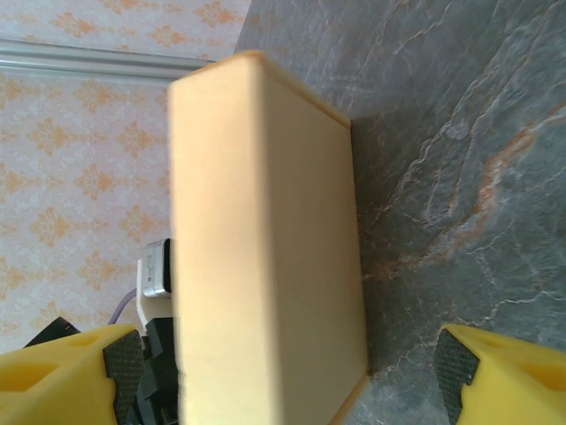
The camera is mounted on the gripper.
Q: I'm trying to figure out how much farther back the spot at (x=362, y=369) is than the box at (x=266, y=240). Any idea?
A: 6.3 cm
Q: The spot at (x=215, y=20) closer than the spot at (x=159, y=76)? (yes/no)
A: Yes
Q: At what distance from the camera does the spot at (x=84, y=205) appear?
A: 54.2 cm
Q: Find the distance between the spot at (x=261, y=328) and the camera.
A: 13.4 cm
